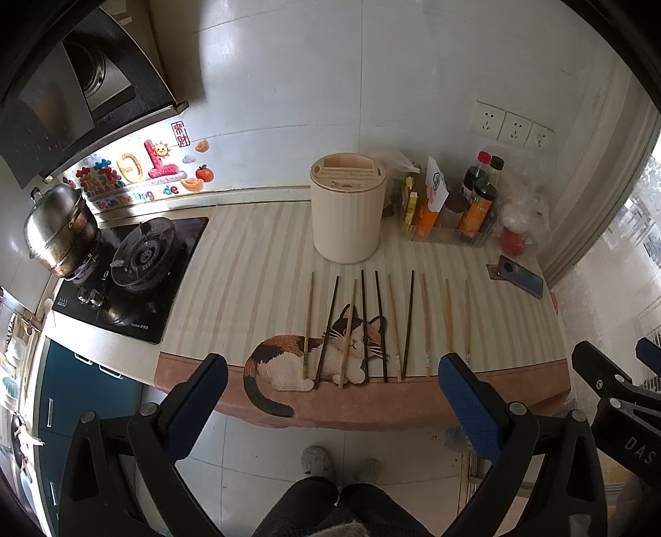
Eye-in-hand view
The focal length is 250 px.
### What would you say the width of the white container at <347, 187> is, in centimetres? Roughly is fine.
Just about 13 centimetres.

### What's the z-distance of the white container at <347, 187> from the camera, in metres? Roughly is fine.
The white container at <347, 187> sits about 0.41 metres away.

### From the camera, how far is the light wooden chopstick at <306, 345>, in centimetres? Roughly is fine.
Roughly 45 centimetres from the viewpoint.

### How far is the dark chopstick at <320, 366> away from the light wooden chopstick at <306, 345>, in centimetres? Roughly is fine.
Straight line: 5 centimetres.

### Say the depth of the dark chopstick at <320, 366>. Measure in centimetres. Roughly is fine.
Approximately 43 centimetres.

